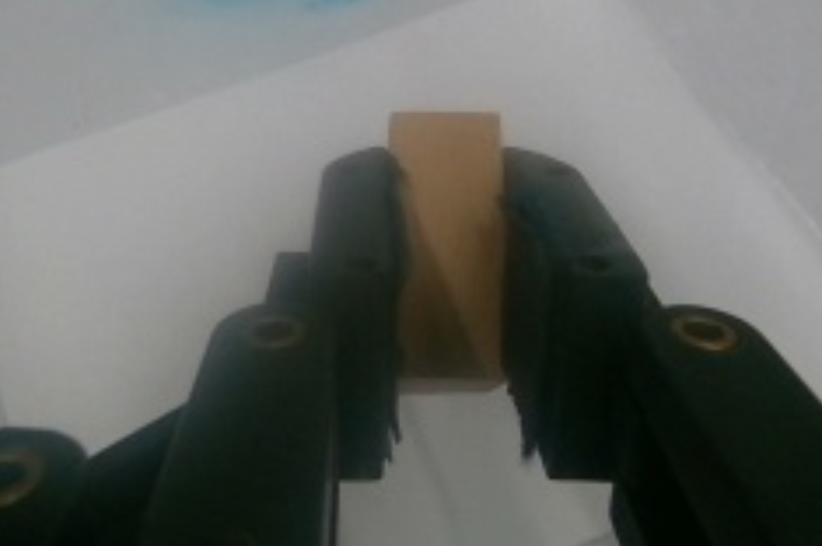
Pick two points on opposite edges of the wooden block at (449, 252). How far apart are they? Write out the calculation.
Real size ≈ 3.7 cm
Endpoints: (445, 115), (455, 391)
Size in the image = √((455 - 445)² + (391 - 115)²) = 276 px
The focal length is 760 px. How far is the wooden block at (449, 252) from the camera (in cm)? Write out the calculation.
Distance from the camera = focal length · real size / size in the image = 760 · 3.7 / 276 = 10.2 cm
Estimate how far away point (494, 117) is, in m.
0.105
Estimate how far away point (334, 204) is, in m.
0.092
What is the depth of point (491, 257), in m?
0.097
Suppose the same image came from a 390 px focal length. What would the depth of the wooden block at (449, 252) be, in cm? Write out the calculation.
Distance from the camera = focal length · real size / size in the image = 390 · 3.7 / 276 = 5.2 cm
